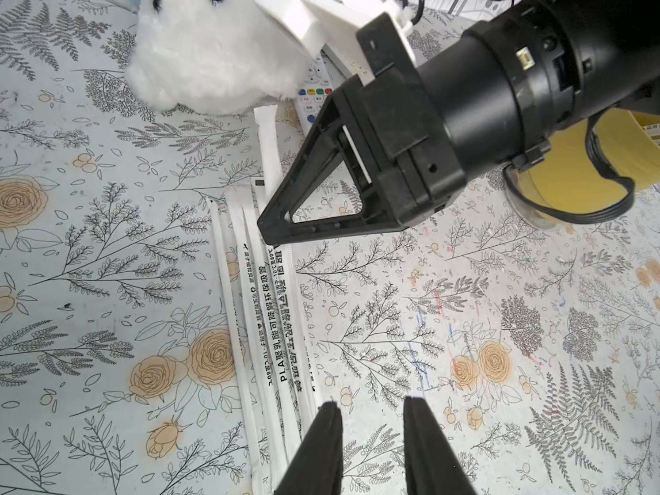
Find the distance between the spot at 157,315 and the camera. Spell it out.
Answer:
twenty-four centimetres
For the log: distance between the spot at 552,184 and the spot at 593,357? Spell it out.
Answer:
twenty centimetres
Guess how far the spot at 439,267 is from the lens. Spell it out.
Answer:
thirty-one centimetres
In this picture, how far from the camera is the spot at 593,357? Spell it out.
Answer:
thirty-two centimetres
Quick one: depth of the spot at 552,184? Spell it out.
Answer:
thirty-one centimetres
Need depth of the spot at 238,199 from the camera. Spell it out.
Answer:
twenty-nine centimetres
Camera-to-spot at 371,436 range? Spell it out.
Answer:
twenty-four centimetres
